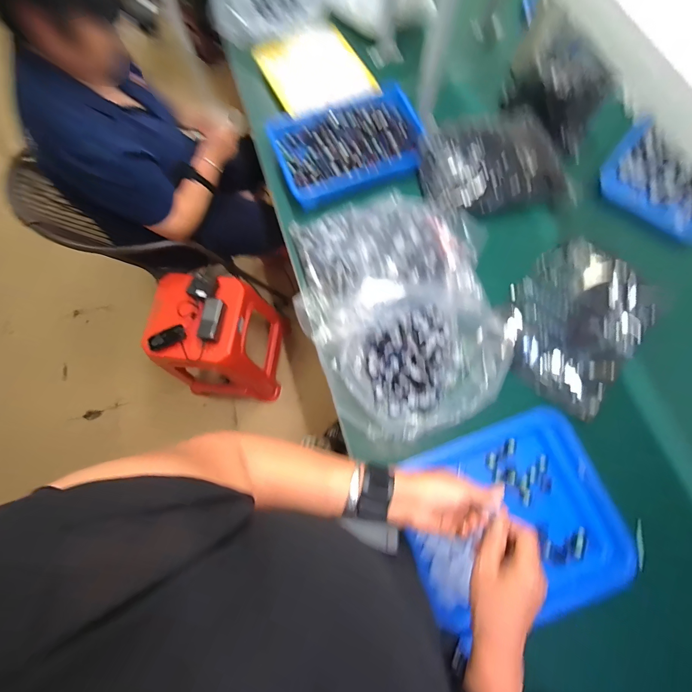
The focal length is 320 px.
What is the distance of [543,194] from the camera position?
2.439ft

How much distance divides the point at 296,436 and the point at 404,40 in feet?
4.920

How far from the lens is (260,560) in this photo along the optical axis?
261 mm

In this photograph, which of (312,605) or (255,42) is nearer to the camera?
(312,605)

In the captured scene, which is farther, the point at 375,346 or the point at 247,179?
the point at 247,179

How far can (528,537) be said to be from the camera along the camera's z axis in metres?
0.364

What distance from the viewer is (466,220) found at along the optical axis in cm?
75.8

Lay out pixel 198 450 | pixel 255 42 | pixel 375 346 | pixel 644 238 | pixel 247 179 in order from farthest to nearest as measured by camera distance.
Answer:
pixel 247 179 > pixel 255 42 > pixel 644 238 > pixel 375 346 > pixel 198 450

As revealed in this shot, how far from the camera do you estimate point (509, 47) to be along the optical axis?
99.2 cm

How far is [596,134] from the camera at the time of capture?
798mm

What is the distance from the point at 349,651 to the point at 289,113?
111.9 centimetres

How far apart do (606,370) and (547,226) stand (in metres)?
0.359

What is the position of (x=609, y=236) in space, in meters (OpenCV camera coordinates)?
(0.723, -0.299, 0.888)

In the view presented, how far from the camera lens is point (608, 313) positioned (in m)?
0.680

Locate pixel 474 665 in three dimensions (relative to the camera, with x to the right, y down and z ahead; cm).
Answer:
(12.5, 31.0, 31.4)

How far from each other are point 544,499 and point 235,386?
3.833 feet

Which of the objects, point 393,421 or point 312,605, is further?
point 393,421

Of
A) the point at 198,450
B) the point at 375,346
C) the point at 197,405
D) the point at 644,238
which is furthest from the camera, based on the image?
the point at 197,405

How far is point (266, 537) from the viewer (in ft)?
0.880

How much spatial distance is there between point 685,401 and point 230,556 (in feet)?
3.374

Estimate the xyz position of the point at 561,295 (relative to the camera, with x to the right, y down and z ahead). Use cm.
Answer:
(46.8, -10.9, 70.5)

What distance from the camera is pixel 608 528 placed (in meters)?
0.572

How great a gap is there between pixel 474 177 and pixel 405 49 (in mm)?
586
